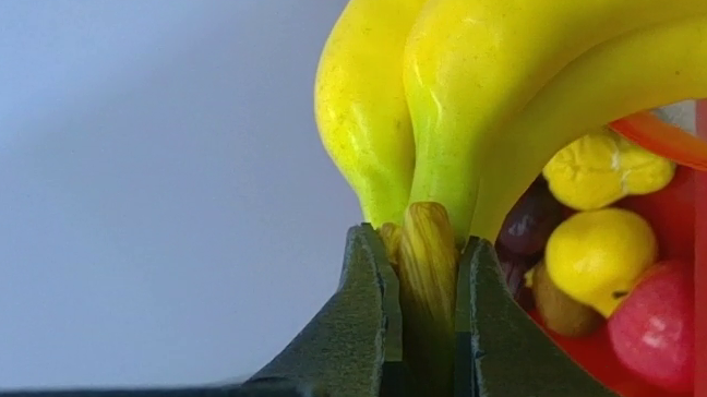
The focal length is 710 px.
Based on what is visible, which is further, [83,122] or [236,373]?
[236,373]

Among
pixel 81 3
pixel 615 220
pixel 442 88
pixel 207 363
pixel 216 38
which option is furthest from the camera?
pixel 207 363

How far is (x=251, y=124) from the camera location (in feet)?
2.150

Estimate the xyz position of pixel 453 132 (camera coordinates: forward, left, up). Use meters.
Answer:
(0.131, -0.019, 0.012)

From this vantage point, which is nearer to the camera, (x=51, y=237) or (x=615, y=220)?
(x=615, y=220)

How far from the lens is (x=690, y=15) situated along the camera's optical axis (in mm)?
146

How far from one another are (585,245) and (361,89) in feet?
1.178

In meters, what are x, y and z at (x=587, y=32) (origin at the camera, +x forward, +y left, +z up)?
(0.138, -0.048, 0.034)

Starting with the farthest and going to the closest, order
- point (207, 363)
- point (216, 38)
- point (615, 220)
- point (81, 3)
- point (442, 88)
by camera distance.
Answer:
point (207, 363), point (216, 38), point (81, 3), point (615, 220), point (442, 88)

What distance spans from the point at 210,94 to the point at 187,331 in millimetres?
250

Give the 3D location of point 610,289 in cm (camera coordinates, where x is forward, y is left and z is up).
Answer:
(46.2, -17.3, -6.1)

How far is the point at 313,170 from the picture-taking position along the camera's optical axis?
699 mm

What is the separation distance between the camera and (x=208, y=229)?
692 millimetres

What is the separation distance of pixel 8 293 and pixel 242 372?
9.66 inches

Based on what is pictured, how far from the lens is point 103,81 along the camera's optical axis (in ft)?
1.963

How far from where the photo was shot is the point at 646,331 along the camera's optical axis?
41.2 cm

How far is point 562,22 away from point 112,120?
538 mm

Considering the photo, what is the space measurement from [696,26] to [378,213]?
0.271ft

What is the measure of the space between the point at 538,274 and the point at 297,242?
0.902 ft

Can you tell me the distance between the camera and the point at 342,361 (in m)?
0.082

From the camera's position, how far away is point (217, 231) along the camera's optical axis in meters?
0.696

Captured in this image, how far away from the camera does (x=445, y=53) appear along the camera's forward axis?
0.132 meters

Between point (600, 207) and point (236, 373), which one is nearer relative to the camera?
point (600, 207)
